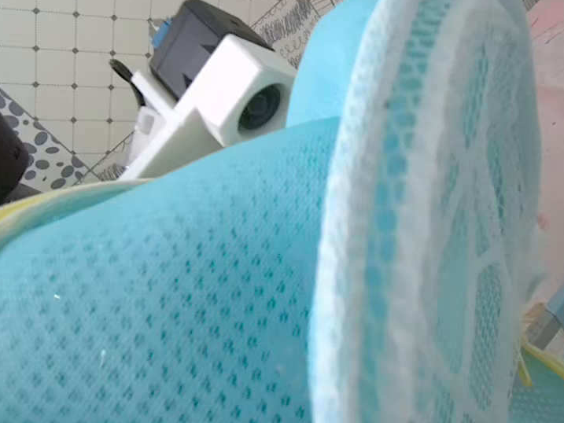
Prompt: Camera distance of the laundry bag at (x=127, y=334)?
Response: I'd estimate 9.6 cm.

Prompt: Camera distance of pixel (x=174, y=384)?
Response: I'd estimate 9.4 cm.

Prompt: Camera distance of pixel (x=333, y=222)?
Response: I'd estimate 7.4 cm.

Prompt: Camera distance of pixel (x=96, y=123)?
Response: I'd estimate 71.0 cm.

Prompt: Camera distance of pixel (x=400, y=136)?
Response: I'd estimate 7.7 cm.

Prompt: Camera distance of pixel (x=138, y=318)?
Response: I'd estimate 9.7 cm.

